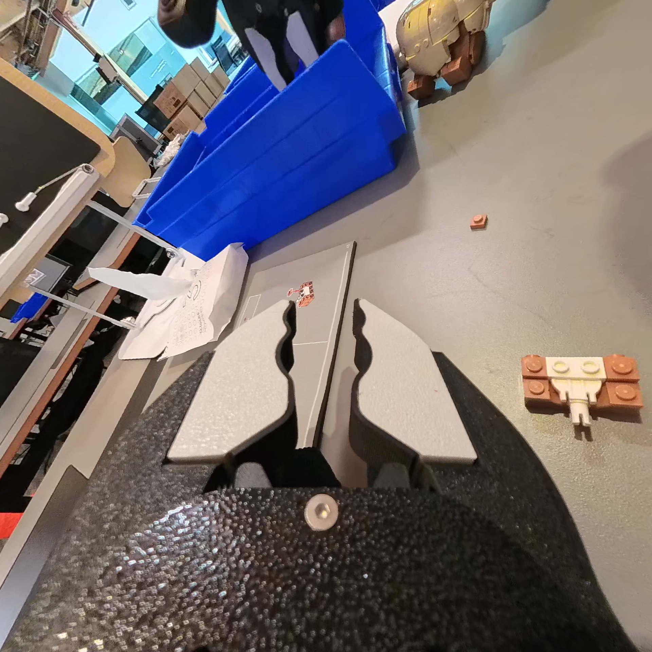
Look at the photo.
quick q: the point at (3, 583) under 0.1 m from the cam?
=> No
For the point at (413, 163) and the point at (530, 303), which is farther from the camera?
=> The point at (413, 163)
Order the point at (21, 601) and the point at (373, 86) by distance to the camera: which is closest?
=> The point at (373, 86)
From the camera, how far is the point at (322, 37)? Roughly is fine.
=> 0.25 m
